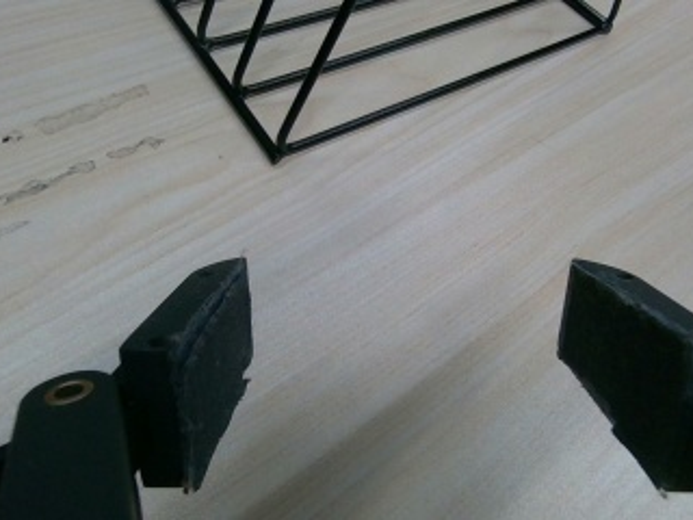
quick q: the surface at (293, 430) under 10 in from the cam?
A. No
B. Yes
B
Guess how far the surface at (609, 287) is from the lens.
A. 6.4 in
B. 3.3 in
B
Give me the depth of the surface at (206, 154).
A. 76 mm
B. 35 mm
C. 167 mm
C
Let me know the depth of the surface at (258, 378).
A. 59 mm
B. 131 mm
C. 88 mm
B
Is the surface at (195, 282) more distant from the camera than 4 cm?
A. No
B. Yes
B
